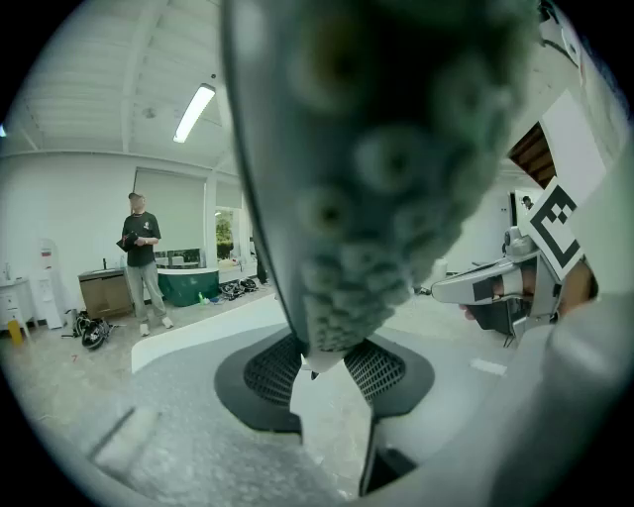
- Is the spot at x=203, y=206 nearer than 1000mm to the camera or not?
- no
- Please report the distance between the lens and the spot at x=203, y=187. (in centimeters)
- Around 267.2cm.
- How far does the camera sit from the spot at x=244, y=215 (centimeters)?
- Somewhere near 356.7cm.
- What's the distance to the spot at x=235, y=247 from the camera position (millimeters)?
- It's about 3553mm away.
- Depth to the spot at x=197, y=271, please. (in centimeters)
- 212.2cm.
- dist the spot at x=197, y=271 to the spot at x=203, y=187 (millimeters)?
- Just about 1902mm.
